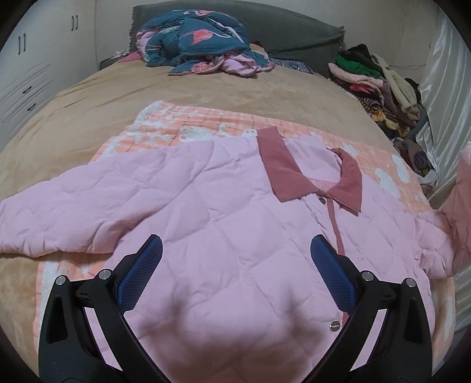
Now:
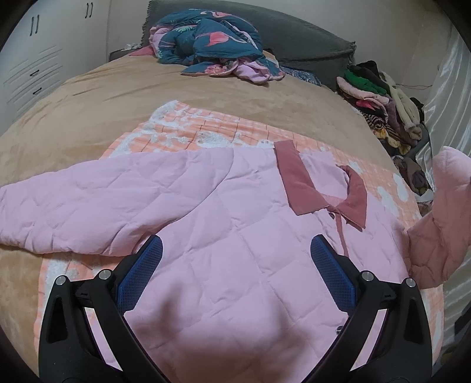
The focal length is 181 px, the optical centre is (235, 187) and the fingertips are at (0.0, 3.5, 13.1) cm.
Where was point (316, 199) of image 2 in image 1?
[303, 183]
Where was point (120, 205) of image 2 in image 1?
[101, 203]
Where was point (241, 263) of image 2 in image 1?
[219, 255]
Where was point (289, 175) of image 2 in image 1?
[272, 161]
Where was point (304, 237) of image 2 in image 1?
[290, 225]
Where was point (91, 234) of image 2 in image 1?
[76, 232]
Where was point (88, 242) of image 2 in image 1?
[72, 241]
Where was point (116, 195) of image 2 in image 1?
[98, 195]
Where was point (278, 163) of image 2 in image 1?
[260, 150]
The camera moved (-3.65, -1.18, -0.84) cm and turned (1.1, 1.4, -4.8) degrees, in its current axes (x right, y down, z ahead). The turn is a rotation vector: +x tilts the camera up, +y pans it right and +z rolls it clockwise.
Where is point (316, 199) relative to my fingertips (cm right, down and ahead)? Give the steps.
In image 1: (303, 183)
Lens distortion: too large to triangulate
Estimated depth ~ 29.0 cm
Right of the camera ~ 13.9 cm
Down from the camera ~ 1.9 cm
From the fingertips = (right, down, depth) - fingertips = (13.9, 1.9, 29.0) - (0.0, 3.5, 13.1) = (13.9, -1.6, 15.9) cm
If I closed now, would that point be between the fingertips? no
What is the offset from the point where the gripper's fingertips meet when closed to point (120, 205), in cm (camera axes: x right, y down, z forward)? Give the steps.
In image 1: (101, 203)
Lens distortion: too large to triangulate
Estimated depth ~ 18.8 cm
Right of the camera ~ -14.0 cm
Down from the camera ~ 2.1 cm
From the fingertips = (right, down, depth) - fingertips = (-14.0, 2.1, 18.8) - (0.0, 3.5, 13.1) = (-14.0, -1.4, 5.7) cm
If I closed now, would that point be between the fingertips? no
